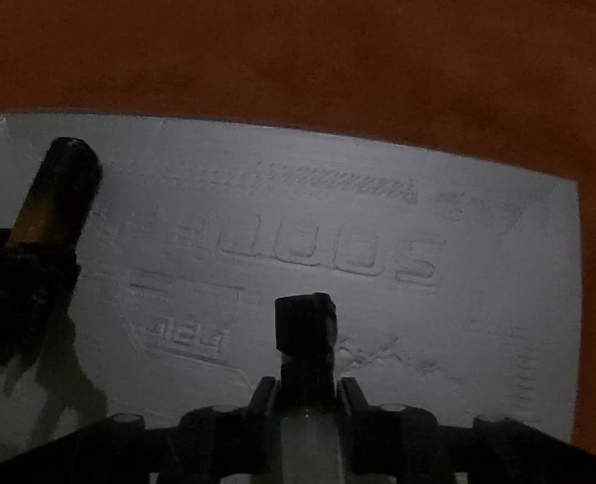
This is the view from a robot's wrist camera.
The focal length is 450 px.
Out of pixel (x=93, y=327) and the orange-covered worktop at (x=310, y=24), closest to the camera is pixel (x=93, y=327).
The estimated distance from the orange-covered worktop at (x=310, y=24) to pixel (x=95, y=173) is 7.1 inches.
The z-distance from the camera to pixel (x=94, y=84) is 11.3 inches.
